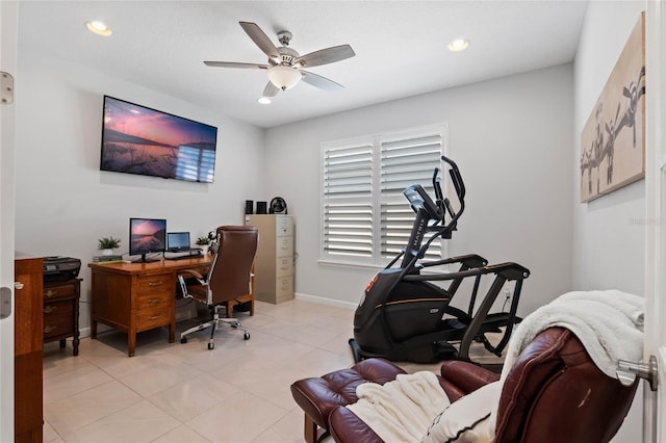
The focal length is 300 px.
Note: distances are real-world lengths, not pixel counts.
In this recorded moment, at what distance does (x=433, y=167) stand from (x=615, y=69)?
232cm

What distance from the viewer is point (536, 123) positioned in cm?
314

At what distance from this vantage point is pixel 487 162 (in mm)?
3396

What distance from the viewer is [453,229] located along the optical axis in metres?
2.88

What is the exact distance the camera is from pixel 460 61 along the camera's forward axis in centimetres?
301

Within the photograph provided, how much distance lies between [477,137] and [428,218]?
4.53 feet

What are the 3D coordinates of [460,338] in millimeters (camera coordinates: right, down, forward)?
(1121, 1030, 2672)

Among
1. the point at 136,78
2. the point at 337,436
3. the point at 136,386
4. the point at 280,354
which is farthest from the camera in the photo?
the point at 136,78

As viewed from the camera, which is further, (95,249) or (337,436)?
(95,249)

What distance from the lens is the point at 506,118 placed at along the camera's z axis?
10.8 feet

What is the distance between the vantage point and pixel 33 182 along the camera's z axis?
2.83 meters

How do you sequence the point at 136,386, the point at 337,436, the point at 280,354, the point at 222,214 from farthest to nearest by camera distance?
1. the point at 222,214
2. the point at 280,354
3. the point at 136,386
4. the point at 337,436

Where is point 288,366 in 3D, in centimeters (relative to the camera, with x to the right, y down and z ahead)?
(-38, 124, 260)

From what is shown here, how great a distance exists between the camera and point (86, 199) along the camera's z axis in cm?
318

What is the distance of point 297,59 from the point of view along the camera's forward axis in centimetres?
239

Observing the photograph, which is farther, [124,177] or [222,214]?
[222,214]

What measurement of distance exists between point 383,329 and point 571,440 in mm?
2018

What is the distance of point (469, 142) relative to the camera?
3.49 meters

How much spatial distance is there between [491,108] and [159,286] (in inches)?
156

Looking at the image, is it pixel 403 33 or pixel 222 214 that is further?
pixel 222 214

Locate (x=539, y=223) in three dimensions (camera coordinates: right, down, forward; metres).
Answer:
(2.13, 0.02, 3.13)

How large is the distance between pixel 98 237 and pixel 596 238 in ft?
14.3

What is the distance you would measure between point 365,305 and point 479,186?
196 centimetres
